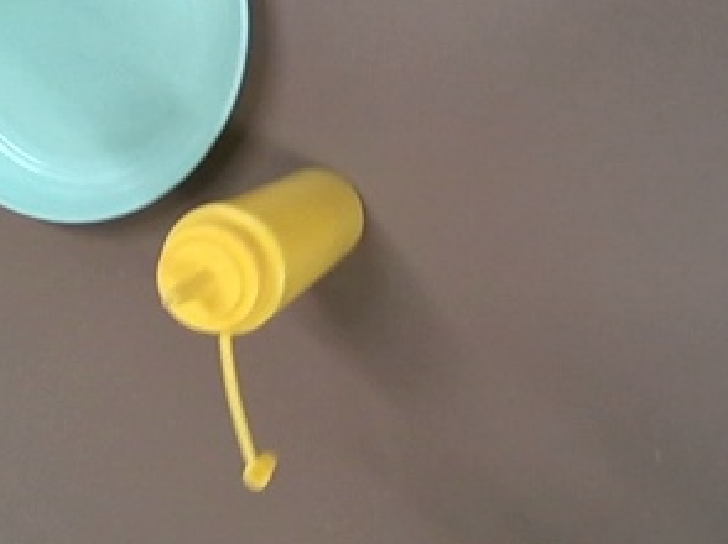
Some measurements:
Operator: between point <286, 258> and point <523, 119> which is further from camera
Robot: point <523, 119>
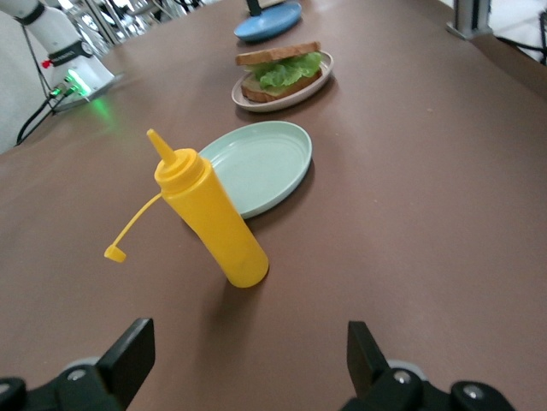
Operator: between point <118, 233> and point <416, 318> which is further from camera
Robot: point <118, 233>
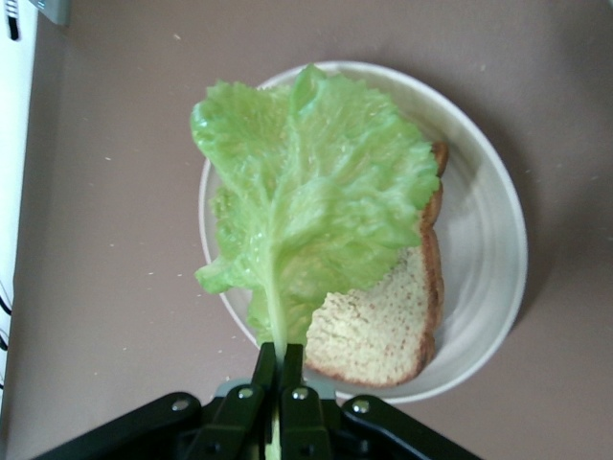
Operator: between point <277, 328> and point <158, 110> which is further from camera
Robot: point <158, 110>
